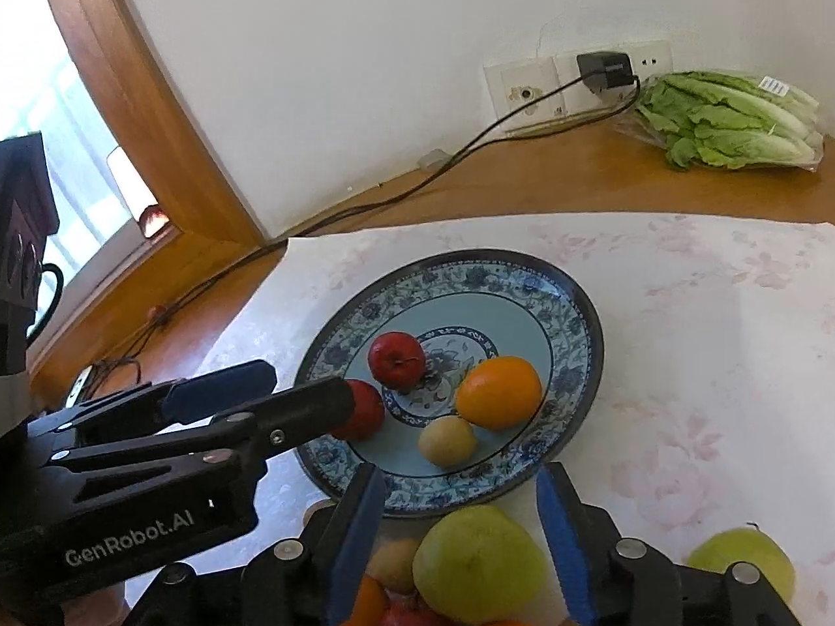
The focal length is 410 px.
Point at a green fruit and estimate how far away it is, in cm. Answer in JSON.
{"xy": [478, 568], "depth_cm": 11.7}
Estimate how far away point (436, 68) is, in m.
0.365
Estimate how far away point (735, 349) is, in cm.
17.5
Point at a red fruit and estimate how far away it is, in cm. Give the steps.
Position in the image: (394, 357)
Edges: (396, 332), (396, 390)
Size in the image = 390 - 332 = 58 px
Physical size ≈ 3.0 cm
Depth = focal length × physical size / size in the image = 410 × 3.0 / 58 = 21.2 cm
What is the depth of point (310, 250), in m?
0.388
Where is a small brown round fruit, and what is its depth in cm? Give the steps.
Position in the image: (445, 442)
Edges: (426, 458), (469, 425)
Size in the image = √((469 - 426)² + (458 - 425)²) = 54 px
Physical size ≈ 2.4 cm
Depth = focal length × physical size / size in the image = 410 × 2.4 / 54 = 18.2 cm
